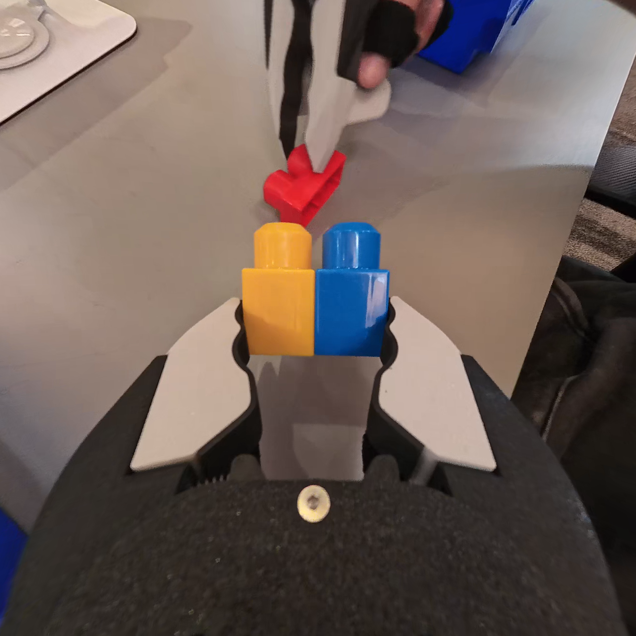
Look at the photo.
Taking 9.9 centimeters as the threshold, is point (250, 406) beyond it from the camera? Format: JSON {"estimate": false}
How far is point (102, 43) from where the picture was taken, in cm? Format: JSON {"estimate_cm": 28.3}
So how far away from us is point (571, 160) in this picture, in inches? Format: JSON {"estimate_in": 10.0}
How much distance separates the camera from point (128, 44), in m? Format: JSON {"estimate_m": 0.290}
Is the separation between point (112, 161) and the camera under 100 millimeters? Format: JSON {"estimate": false}
